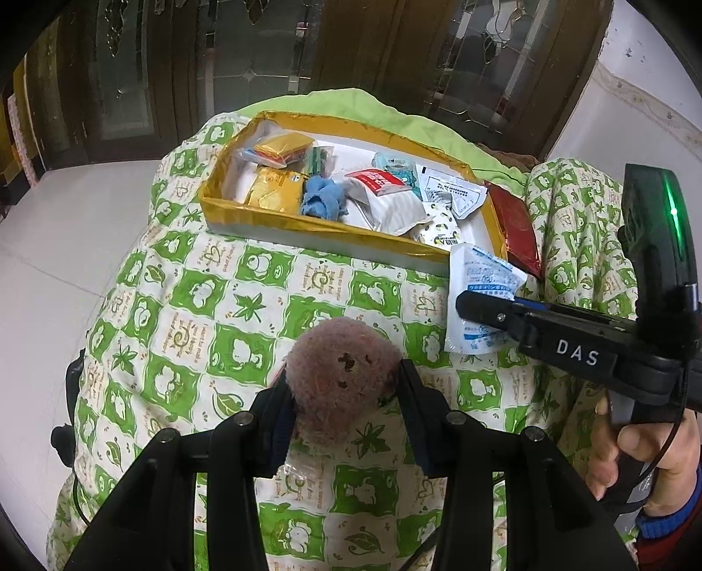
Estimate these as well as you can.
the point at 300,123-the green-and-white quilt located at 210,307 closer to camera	The green-and-white quilt located at 210,307
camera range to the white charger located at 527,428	No white charger in view
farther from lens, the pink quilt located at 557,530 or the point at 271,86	Not visible
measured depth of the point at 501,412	18.9cm
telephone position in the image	Not in frame
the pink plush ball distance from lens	9.6cm
